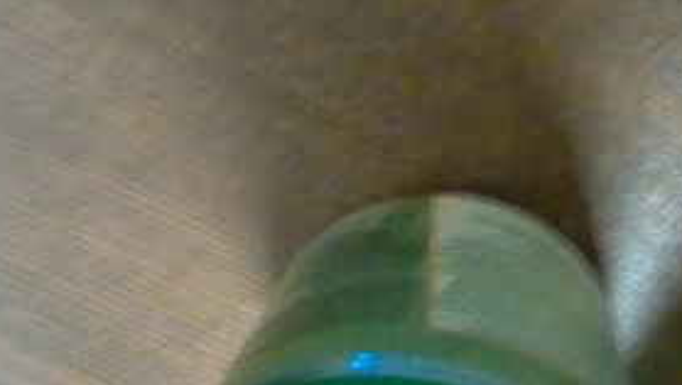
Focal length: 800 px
**How much distance separates the camera from the spot at pixel <435, 329>?**
9.9 cm or so.

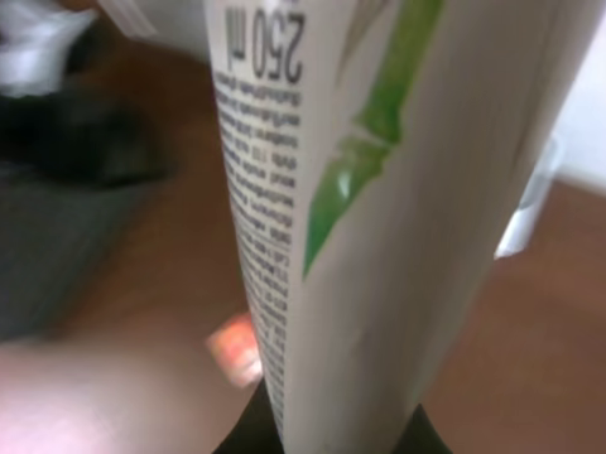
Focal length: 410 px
**How much distance separates the camera from the spot at pixel <446, 396>?**
41.6 cm or so.

